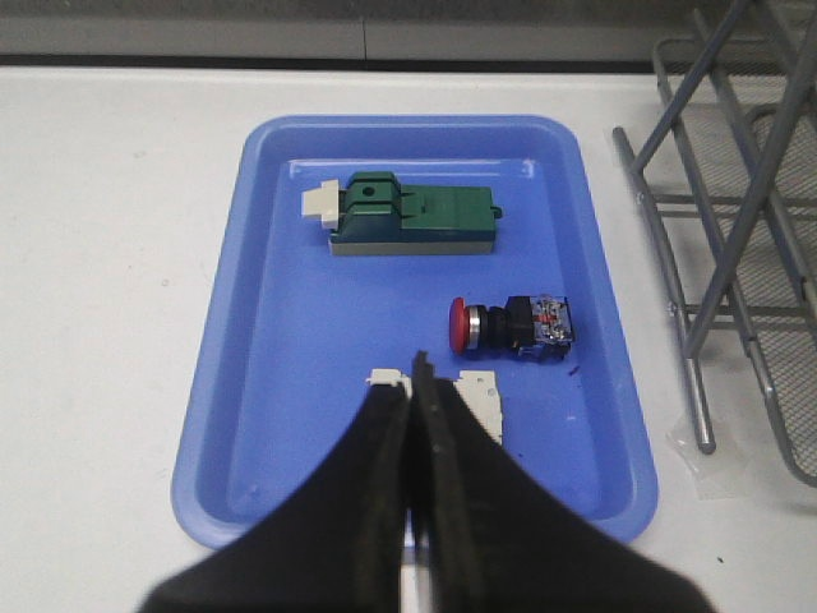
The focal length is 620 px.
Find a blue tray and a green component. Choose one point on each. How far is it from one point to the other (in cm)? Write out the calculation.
Blue tray: pixel (301, 319), depth ≈ 42.7 cm
Green component: pixel (389, 217), depth ≈ 42.6 cm
Offset in the image plane ≈ 9.2 cm
Depth offset = 42.7 - 42.6 = 0.1 cm
Straight-line distance = sqrt(offset in the image plane^2 + depth offset^2) = sqrt(9.2^2 + 0.1^2) = 9.2 cm
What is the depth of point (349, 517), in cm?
7.2
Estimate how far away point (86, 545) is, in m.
0.348
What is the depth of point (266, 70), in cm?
58.6
